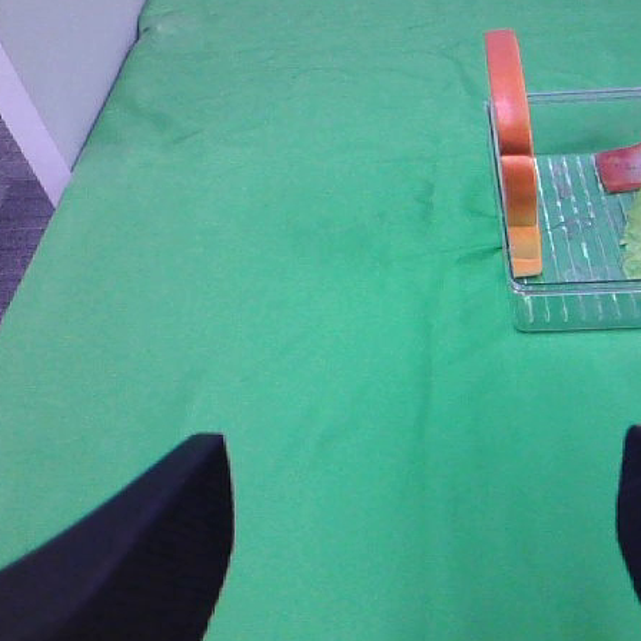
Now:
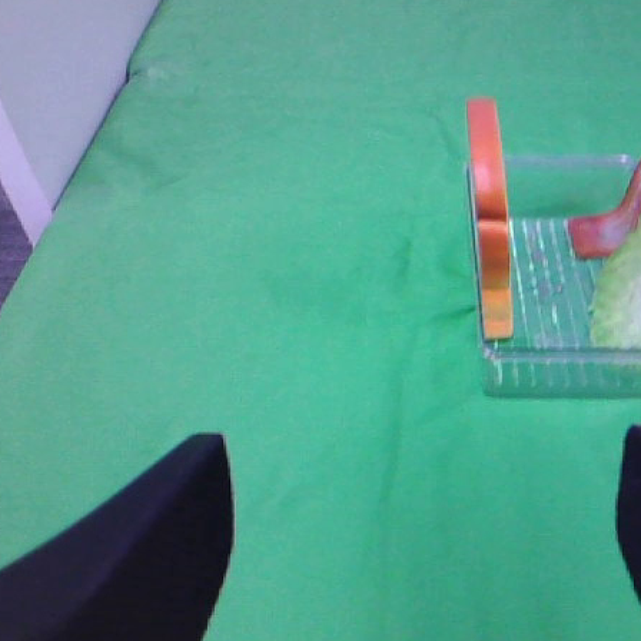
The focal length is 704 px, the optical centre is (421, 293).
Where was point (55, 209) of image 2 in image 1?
[73, 169]
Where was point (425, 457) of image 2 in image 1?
[458, 395]
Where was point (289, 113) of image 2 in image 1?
[303, 62]
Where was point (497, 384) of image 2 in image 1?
[528, 320]
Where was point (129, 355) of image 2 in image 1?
[156, 308]
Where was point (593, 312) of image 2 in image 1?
[625, 245]
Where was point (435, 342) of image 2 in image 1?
[463, 283]
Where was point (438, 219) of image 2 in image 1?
[460, 160]
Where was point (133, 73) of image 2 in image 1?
[143, 30]
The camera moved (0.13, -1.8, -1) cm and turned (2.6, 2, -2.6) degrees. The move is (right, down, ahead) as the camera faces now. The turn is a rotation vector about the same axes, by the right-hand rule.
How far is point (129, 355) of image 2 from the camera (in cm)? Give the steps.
Match in image 1: (156, 308)
Lens distortion: small
Corrected for the turn = (156, 308) rotated by (-2.6, -2, 2.6) degrees = (126, 328)
Shift in y = 328 - 355 = -27 px
Pixels from centre = 328 - 293 = 35 px
Depth = (focal length · move down - pixels from centre · move ahead) / shift = (704 · (-1.8) - 35 · (-1)) / (-27) = (-1267.2 - (-35)) / (-27) = -1232.2 / (-27) = 45.6 cm
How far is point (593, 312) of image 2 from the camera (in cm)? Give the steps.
Match in image 1: (625, 245)
Lens distortion: small
Corrected for the turn = (625, 245) rotated by (-2.6, -2, 2.6) degrees = (600, 286)
Shift in y = 286 - 312 = -26 px
Pixels from centre = 286 - 293 = -7 px
Depth = (focal length · move down - pixels from centre · move ahead) / shift = (704 · (-1.8) - (-7) · (-1)) / (-26) = (-1267.2 - 7) / (-26) = -1274.2 / (-26) = 49.0 cm
